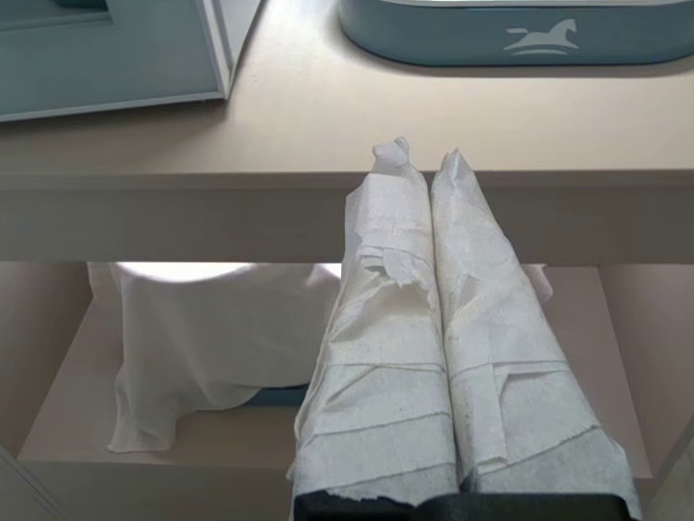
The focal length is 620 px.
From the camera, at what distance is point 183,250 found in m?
0.503

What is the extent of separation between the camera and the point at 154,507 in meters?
0.953

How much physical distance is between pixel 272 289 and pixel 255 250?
0.779 feet

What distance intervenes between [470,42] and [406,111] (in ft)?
0.272

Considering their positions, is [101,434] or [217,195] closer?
[217,195]

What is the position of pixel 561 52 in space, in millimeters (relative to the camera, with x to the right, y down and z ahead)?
(172, -167, 487)

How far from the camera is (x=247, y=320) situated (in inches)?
29.67

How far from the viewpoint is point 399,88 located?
0.493 meters

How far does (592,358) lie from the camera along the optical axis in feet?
2.921

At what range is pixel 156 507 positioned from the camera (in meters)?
0.953

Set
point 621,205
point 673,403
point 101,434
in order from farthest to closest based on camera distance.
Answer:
1. point 101,434
2. point 673,403
3. point 621,205

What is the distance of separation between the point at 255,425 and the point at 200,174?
1.661ft

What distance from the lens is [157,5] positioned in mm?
423

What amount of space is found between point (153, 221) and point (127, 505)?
2.100 ft

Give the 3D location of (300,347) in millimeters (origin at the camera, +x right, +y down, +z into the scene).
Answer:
(-57, 105, 771)

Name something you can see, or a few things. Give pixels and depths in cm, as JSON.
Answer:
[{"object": "table", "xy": [524, 143], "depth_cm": 43.4}]

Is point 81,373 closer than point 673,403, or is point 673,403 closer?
point 673,403

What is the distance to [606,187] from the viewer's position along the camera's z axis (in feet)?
1.383
